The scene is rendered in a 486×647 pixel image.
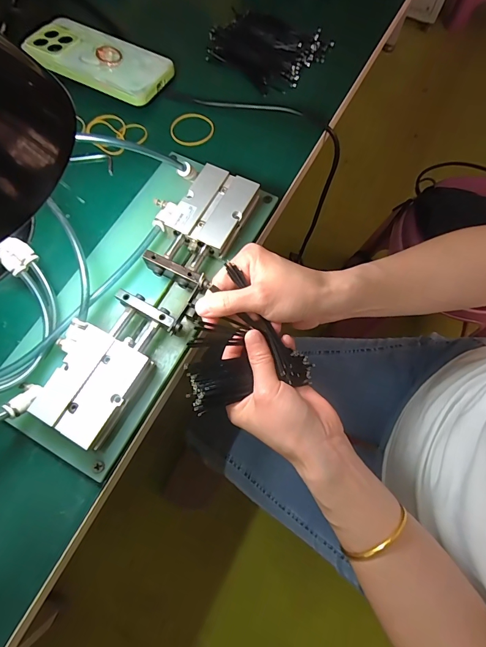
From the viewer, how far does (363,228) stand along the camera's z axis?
1298 millimetres

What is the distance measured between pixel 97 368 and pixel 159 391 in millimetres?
49

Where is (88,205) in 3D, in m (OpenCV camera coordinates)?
(-0.151, -0.116, 0.339)

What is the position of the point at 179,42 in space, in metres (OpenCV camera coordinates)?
(-0.106, -0.470, 0.580)

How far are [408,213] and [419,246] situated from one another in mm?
394

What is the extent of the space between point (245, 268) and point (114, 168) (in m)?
0.188

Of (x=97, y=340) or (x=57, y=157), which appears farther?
(x=97, y=340)

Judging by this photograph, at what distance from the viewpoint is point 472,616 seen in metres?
0.245

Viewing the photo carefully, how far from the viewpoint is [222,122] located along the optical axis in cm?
37.0

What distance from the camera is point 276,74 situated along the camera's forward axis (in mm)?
387

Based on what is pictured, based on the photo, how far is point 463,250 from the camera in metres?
0.310

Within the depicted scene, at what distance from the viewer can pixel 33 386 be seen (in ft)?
0.836

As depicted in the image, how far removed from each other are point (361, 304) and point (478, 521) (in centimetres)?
19.1

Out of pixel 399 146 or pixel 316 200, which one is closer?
pixel 316 200

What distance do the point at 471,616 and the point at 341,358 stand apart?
30.0 cm

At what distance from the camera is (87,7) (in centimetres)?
43.2

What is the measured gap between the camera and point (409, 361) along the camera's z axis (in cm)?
47.4

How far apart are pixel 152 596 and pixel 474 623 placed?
2.832 ft

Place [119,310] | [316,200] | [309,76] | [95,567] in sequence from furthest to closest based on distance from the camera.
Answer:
1. [316,200]
2. [95,567]
3. [309,76]
4. [119,310]

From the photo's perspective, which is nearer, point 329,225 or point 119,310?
point 119,310

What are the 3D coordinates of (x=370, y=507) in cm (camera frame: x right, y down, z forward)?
(9.1, 13.2, 24.9)

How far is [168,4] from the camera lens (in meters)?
0.544

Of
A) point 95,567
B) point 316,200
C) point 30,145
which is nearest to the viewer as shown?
point 30,145
